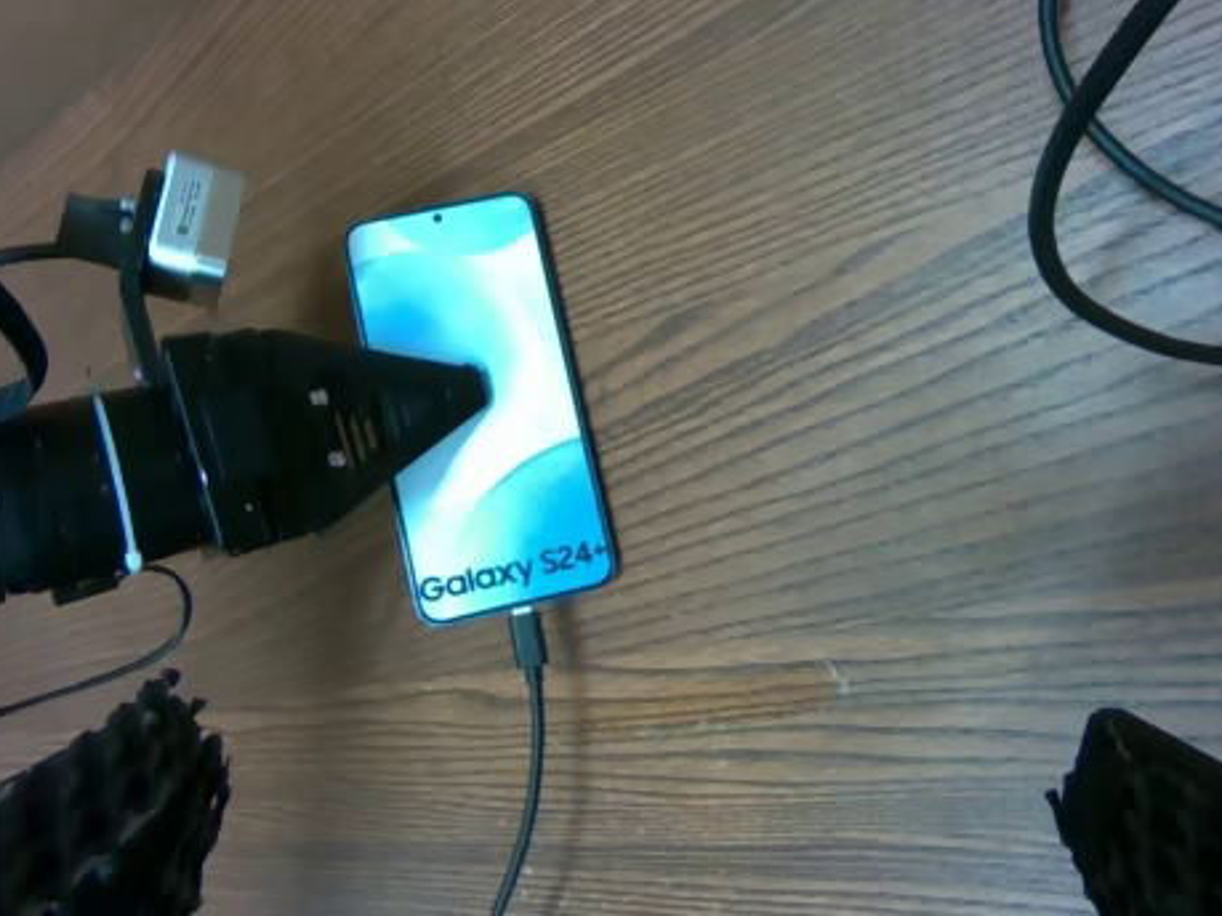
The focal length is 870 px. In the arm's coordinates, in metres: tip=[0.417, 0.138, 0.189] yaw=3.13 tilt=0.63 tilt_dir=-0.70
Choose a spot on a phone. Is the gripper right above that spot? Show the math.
Phone: at (456, 294)
Spot straight below the gripper: (973, 522)
Error right in the picture ~ -0.194 m
Error up in the picture ~ 0.078 m
Picture right, in the arm's axes = (cos(yaw), sin(yaw)) = (cos(3.13), sin(3.13)) = (-1.000, 0.012)
Picture up, in the arm's axes = (-sin(yaw), cos(yaw)) = (-0.012, -1.000)
Move = error right * picture right + error up * picture up = -0.194 * (-1.000, 0.012) + 0.078 * (-0.012, -1.000) = (0.193, -0.080) m
Goal = tip + move = (0.417, 0.138) + (0.193, -0.080) = (0.610, 0.058) m
Length of the move = sqrt(0.193**2 + (-0.080)**2) = 0.209 m
Lined up (within 0.02 m)? 0.209 >= 0.02, so no
